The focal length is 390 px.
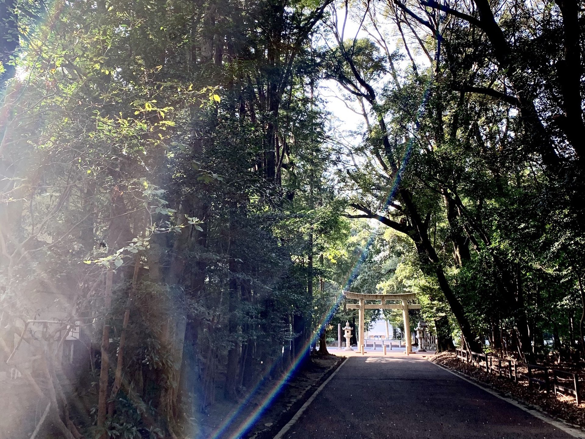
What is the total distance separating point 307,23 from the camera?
435 inches

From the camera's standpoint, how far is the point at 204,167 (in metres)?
5.25

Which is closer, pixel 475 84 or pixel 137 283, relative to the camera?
pixel 137 283

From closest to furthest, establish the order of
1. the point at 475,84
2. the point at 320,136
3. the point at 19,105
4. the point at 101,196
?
the point at 19,105 < the point at 101,196 < the point at 475,84 < the point at 320,136

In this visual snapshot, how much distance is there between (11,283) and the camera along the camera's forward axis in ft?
11.4

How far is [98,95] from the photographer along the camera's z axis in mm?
3920

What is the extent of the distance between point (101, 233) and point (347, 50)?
489 inches

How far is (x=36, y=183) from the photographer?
394 centimetres

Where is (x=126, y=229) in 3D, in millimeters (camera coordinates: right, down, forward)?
(-2164, 133, 5141)

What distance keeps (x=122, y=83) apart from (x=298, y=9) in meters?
9.16

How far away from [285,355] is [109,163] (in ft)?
34.8

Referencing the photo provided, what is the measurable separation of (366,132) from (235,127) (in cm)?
912

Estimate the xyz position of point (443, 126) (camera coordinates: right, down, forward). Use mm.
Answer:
(4505, -2754, 11719)

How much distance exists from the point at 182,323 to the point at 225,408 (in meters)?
2.87

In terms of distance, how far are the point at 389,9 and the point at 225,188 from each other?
1228 cm

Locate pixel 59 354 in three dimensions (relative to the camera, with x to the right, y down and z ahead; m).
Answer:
(-2.65, 1.53, 4.48)

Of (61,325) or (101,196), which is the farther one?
(101,196)

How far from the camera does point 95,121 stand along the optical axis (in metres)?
3.87

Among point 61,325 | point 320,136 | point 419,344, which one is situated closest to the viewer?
point 61,325

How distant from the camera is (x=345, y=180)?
15.6 meters

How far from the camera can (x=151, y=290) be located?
462cm

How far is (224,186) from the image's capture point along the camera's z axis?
5.46 meters
